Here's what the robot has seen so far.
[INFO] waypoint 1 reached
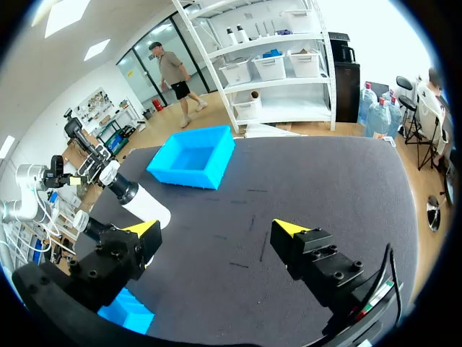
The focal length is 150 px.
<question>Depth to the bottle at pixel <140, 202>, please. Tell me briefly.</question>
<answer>27.9 cm or so.</answer>
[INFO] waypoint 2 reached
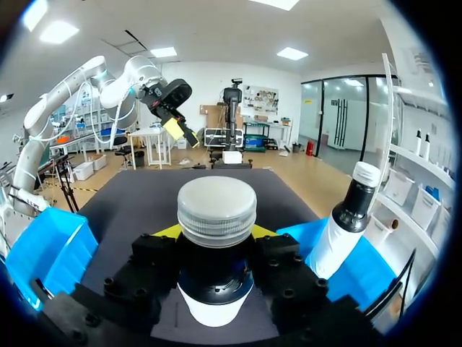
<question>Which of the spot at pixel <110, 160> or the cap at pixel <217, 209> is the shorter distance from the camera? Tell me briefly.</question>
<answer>the cap at pixel <217, 209></answer>
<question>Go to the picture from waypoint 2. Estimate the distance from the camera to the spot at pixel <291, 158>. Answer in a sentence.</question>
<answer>The depth is 347.9 cm.</answer>
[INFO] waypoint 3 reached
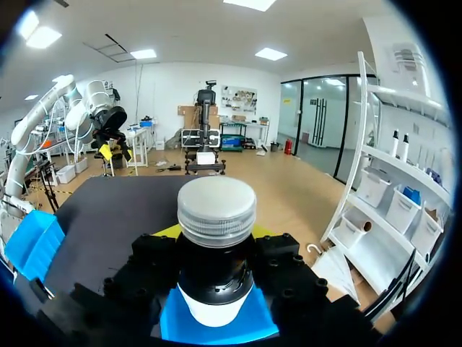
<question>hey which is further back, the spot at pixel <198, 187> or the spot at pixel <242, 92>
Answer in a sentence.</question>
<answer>The farther one is the spot at pixel <242, 92>.</answer>
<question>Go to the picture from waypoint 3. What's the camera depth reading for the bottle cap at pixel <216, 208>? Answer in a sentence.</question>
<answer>I'd say 7.3 cm.</answer>
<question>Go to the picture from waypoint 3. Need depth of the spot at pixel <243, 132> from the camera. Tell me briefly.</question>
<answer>Looks like 444.4 cm.</answer>
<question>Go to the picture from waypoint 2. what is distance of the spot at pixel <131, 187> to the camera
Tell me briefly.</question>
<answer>About 45.4 cm.</answer>
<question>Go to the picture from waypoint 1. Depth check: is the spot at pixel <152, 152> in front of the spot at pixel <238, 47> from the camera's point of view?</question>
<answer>Yes.</answer>
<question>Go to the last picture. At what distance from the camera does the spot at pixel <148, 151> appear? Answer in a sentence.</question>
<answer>I'd estimate 364.1 cm.</answer>
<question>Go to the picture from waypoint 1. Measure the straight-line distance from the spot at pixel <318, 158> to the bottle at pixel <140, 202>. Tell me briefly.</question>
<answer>Roughly 41.3 cm.</answer>
